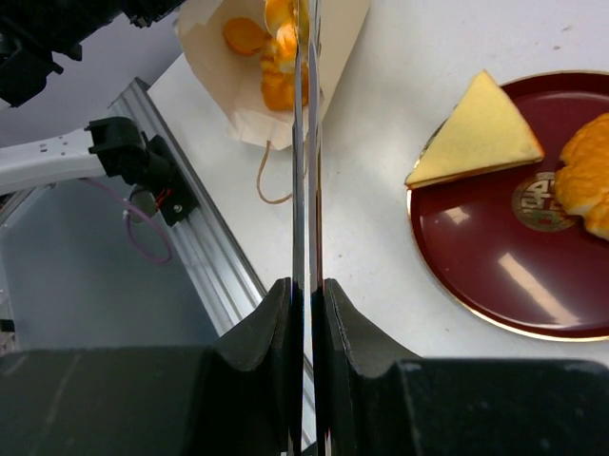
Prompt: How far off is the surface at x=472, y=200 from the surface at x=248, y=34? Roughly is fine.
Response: It comes to 41 centimetres.

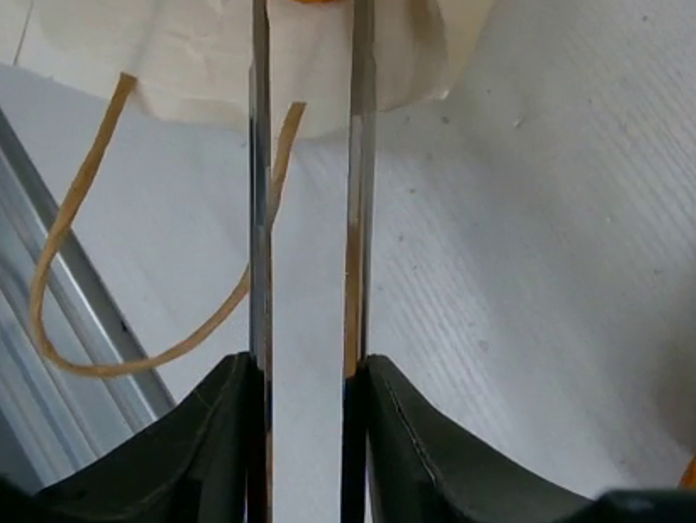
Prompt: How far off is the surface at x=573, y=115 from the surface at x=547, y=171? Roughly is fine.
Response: It comes to 2 centimetres.

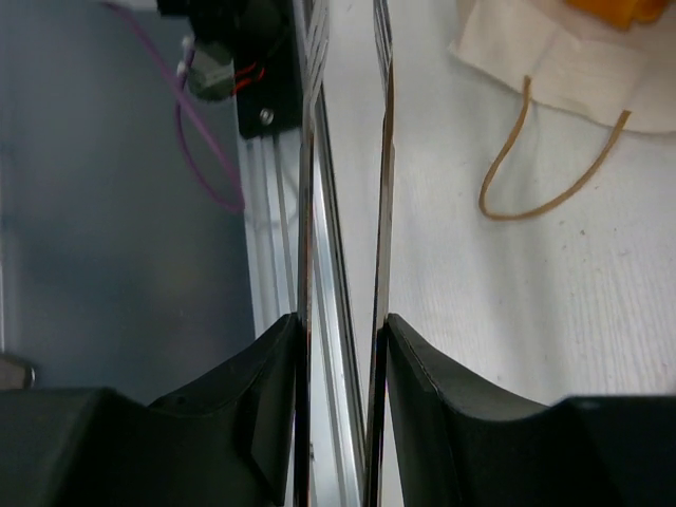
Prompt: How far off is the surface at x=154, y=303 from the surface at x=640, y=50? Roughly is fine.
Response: It comes to 49 centimetres.

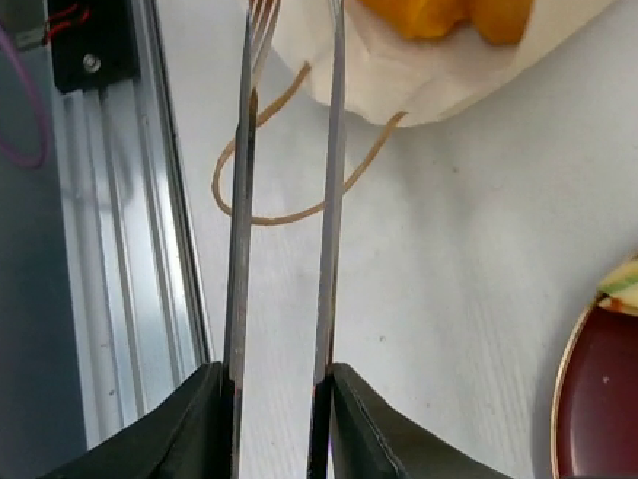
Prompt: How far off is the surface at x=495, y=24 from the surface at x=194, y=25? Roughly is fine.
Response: It comes to 23 centimetres.

